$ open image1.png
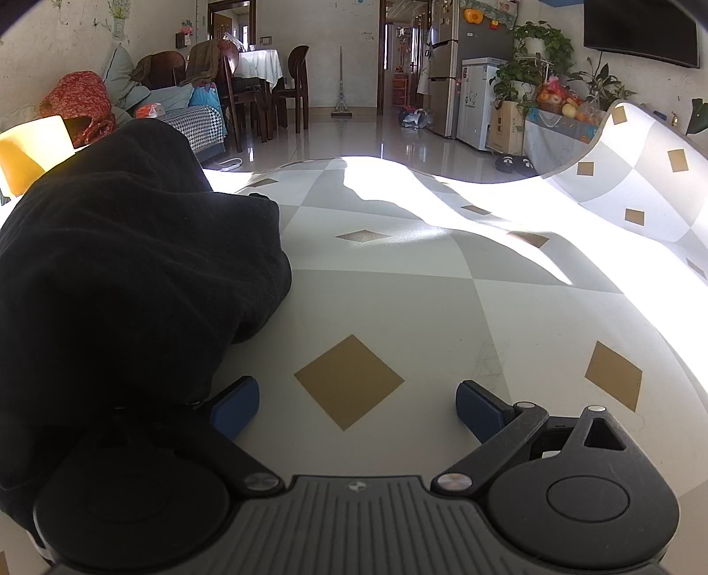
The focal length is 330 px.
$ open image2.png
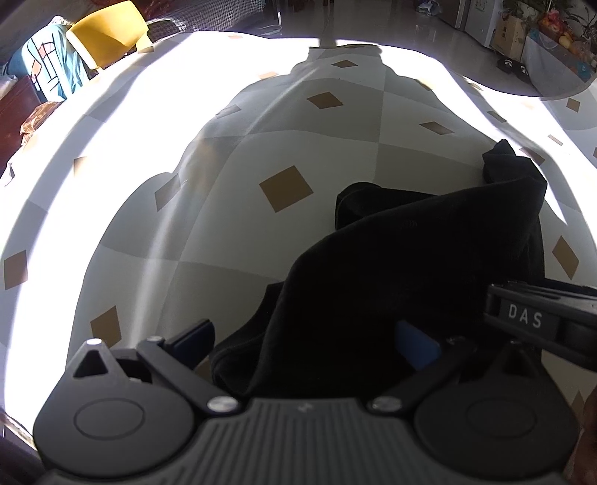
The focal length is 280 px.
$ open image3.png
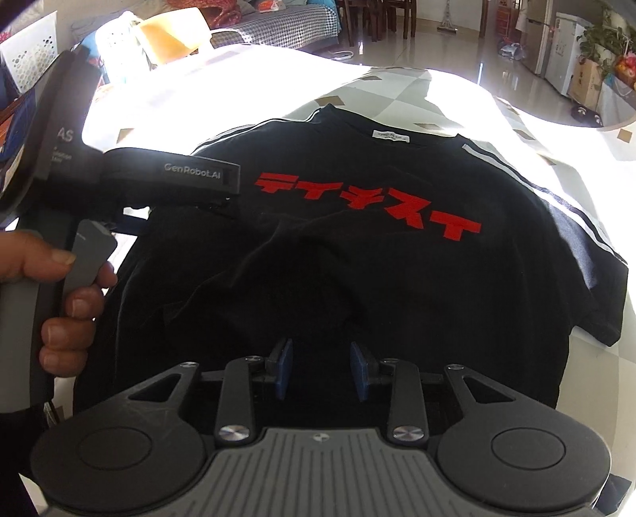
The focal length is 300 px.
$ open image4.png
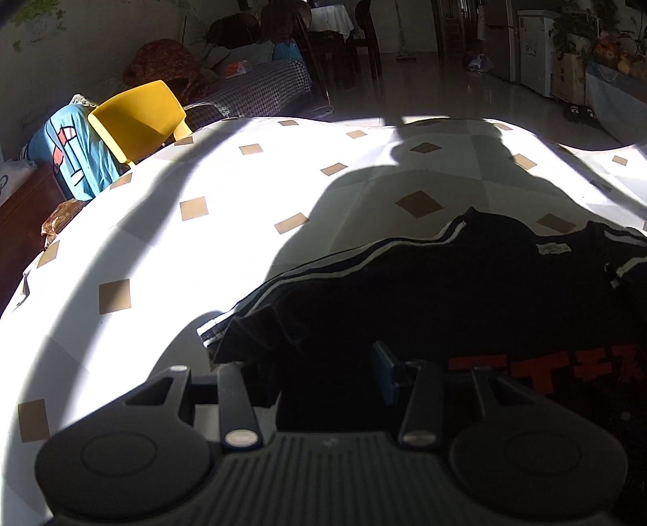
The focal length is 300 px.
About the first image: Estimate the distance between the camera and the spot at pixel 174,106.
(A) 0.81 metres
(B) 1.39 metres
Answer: B
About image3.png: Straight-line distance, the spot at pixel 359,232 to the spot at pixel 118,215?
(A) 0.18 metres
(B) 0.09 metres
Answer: A
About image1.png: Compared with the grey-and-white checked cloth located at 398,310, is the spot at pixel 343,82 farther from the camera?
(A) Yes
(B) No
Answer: A
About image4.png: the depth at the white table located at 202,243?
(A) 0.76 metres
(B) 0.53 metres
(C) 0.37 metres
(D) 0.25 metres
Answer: C
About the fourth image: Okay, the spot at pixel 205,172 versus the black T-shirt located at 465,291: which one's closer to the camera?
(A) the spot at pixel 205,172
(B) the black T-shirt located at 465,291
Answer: B
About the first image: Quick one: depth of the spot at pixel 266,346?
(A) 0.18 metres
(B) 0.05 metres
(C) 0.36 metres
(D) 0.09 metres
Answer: A
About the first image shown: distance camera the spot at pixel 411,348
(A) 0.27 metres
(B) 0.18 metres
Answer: B
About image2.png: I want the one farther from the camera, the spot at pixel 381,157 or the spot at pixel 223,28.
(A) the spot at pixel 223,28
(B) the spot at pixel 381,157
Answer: A
